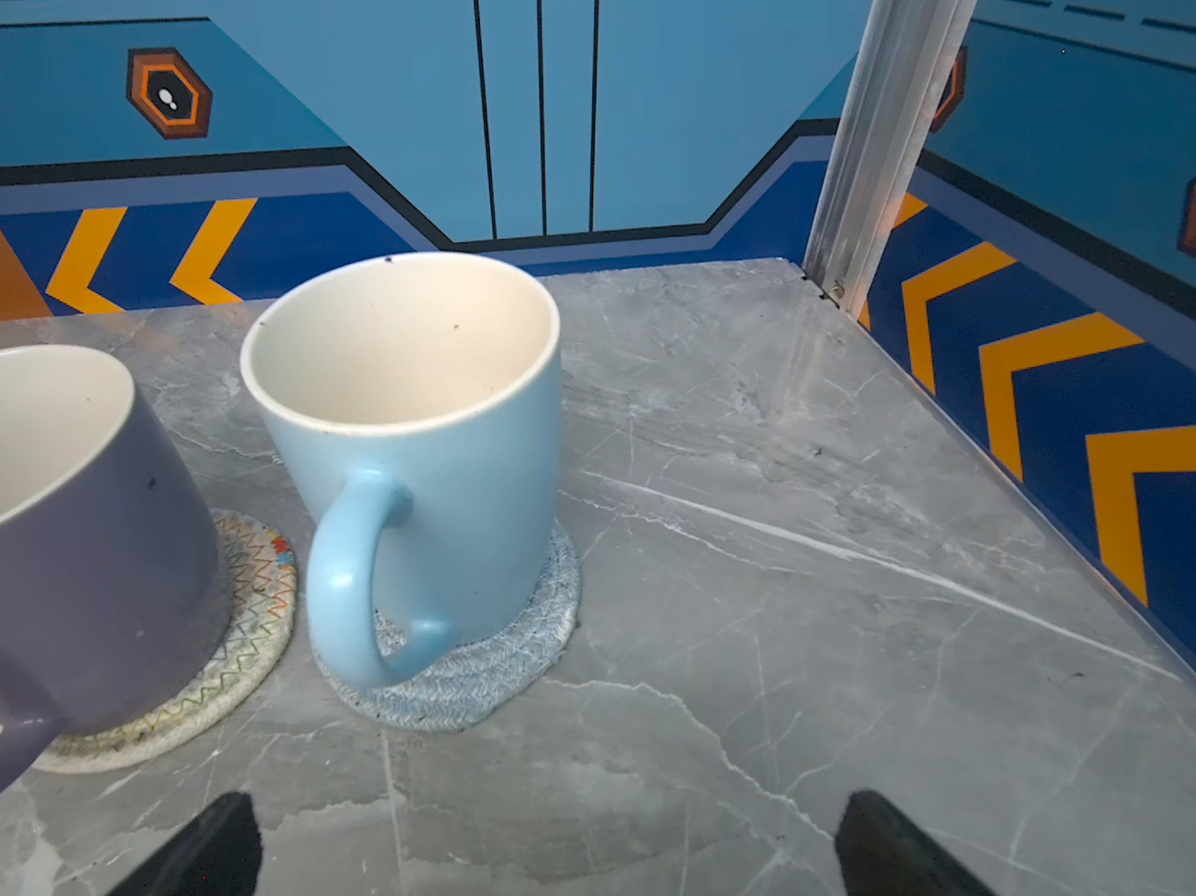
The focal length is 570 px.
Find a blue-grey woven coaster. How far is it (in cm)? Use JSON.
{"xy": [493, 667], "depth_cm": 20.1}
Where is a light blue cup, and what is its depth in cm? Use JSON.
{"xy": [402, 359], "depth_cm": 19.3}
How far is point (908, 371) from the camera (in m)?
0.417
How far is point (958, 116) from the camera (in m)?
0.351
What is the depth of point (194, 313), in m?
0.387
